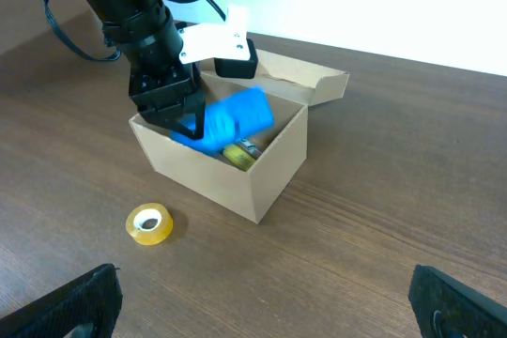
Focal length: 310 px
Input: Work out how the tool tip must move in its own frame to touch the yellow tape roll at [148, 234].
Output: 151 mm to the left, 163 mm down, 239 mm forward
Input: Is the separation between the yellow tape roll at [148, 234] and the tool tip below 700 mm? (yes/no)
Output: yes
